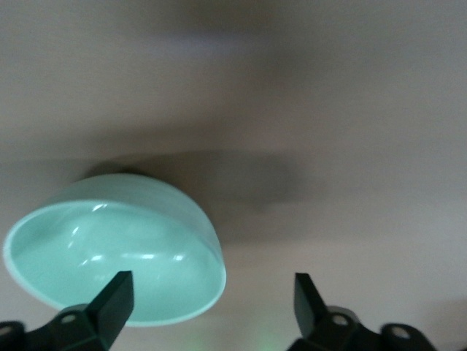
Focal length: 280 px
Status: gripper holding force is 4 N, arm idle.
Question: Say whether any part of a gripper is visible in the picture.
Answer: Yes, it is

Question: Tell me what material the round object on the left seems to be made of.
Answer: Glossy plastic or ceramic

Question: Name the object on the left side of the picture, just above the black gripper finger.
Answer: It is a pale turquoise bowl.

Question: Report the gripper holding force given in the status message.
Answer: The gripper holding force is 4 N.

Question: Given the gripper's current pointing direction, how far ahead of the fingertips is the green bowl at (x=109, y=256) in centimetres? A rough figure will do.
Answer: roughly 7 centimeters

